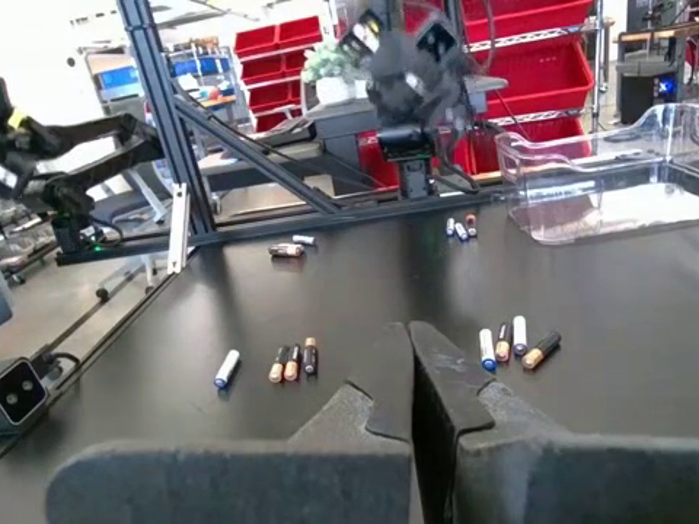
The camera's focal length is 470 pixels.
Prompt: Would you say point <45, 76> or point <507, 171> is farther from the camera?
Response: point <45, 76>

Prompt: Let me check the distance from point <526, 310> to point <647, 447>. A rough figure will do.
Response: around 41 centimetres

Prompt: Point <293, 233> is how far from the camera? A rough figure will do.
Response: around 75 centimetres

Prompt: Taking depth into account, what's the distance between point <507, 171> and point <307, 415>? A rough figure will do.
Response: around 37 centimetres

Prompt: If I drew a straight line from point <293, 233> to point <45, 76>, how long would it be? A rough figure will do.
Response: around 395 centimetres

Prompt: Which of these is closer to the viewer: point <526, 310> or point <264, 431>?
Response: point <264, 431>

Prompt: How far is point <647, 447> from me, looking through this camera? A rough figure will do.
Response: around 4 centimetres

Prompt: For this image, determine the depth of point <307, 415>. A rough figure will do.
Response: around 35 centimetres

